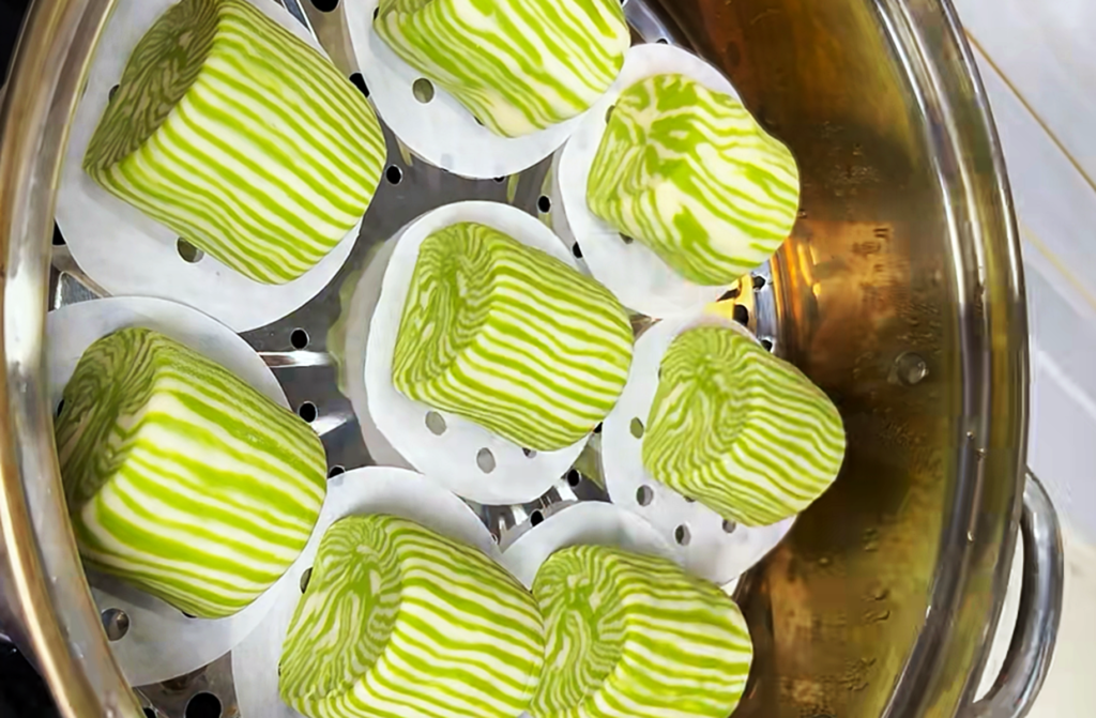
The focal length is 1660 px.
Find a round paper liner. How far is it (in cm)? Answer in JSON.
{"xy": [148, 613], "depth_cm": 38.4}
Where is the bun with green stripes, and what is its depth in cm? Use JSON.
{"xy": [183, 474], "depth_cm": 36.1}
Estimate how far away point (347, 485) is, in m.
0.431
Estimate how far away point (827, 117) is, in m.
0.514
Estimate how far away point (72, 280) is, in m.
0.388
